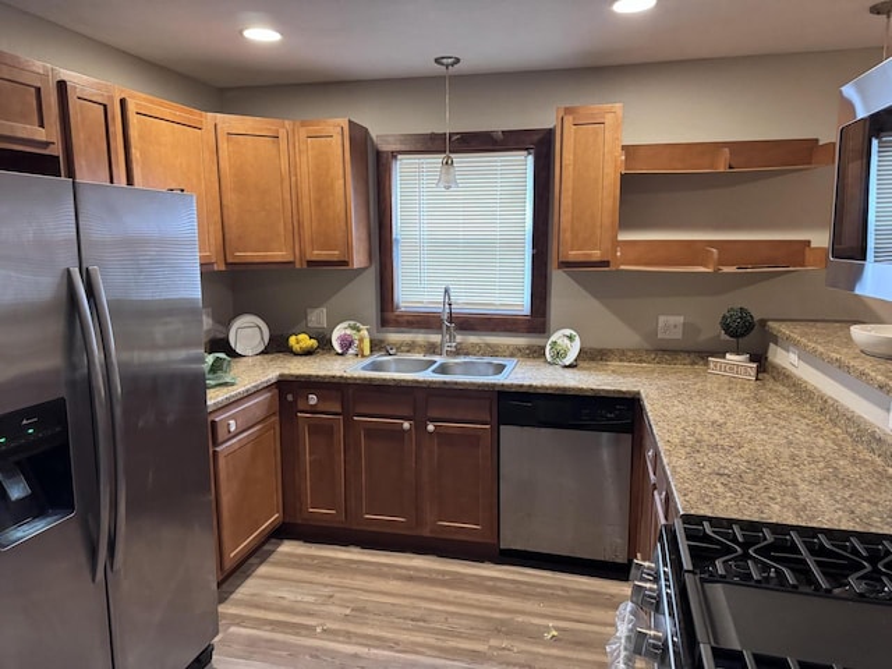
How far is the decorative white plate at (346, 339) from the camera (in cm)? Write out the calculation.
Edges: (346, 320), (346, 354)
Physical span ≈ 19.2 cm
Span in pixels = 354 − 320 = 34 px
Focal length ≈ 600 px
Depth = focal length × physical span / span in pixels = 600 × 19.2 / 34 = 338.8 cm
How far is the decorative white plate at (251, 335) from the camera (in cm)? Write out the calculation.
Edges: (248, 313), (248, 356)
Physical span ≈ 24.3 cm
Span in pixels = 356 − 313 = 43 px
Depth = focal length × physical span / span in pixels = 600 × 24.3 / 43 = 339.1 cm
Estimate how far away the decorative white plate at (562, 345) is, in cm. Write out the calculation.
Edges: (563, 328), (563, 367)
Physical span ≈ 19.9 cm
Span in pixels = 367 − 328 = 39 px
Depth = focal length × physical span / span in pixels = 600 × 19.9 / 39 = 306.2 cm
